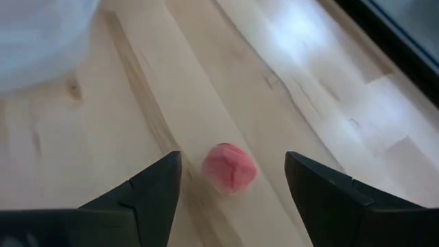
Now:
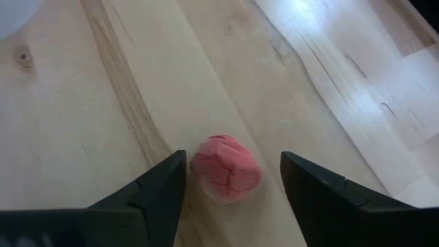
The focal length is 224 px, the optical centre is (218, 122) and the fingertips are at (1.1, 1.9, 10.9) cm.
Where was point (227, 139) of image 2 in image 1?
[230, 145]
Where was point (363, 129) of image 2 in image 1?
[337, 140]
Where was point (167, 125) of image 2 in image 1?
[183, 136]
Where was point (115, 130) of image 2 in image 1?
[143, 142]
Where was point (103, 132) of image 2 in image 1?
[134, 143]
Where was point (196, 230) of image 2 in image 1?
[207, 219]
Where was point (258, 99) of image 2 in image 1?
[253, 117]
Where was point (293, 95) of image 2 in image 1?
[280, 114]
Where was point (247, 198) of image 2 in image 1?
[246, 190]
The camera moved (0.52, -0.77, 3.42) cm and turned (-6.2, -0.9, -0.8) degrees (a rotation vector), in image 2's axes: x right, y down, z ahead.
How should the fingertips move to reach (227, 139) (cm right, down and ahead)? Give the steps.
Same point in image 1: (230, 145)
Lens distortion: small
Corrected for the turn = (230, 145) rotated by (6.2, 0.9, 0.8) degrees = (233, 121)
Shift in y = 121 − 139 = -18 px
Pixels from centre = 121 − 122 = -1 px
Depth = (focal length × move down − pixels from centre × move ahead) / shift = (224 × (-0.77) − (-1) × 3.42) / (-18) = (-172.48 − (-3.42)) / (-18) = -169.06 / (-18) = 9.4 cm
Right of the camera = (x − centre x) × depth / focal length = (227 − 218) × 9.4 / 224 = 0.4 cm
Down from the camera = (y − centre y) × depth / focal length = (139 − 122) × 9.4 / 224 = 0.7 cm
Offset = (right, down, depth) − fingertips = (0.4, 0.7, 9.4) − (1.1, 1.9, 10.9) = (-0.7, -1.2, -1.5) cm
Between the fingers? maybe
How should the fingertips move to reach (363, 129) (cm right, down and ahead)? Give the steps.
Same point in image 1: (337, 140)
Lens distortion: small
Corrected for the turn = (337, 140) rotated by (6.2, 0.9, 0.8) degrees = (341, 117)
Shift in x = 341 − 363 = -22 px
Pixels from centre = 341 − 218 = 123 px
Depth = (focal length × move right − pixels from centre × move ahead) / shift = (224 × 0.52 − 123 × 3.42) / (-22) = (116.48 − 420.66) / (-22) = -304.18 / (-22) = 13.8 cm
Right of the camera = (x − centre x) × depth / focal length = (363 − 218) × 13.8 / 224 = 8.9 cm
Down from the camera = (y − centre y) × depth / focal length = (129 − 122) × 13.8 / 224 = 0.4 cm
Offset = (right, down, depth) − fingertips = (8.9, 0.4, 13.8) − (1.1, 1.9, 10.9) = (7.8, -1.5, 2.9) cm
Between the fingers? no
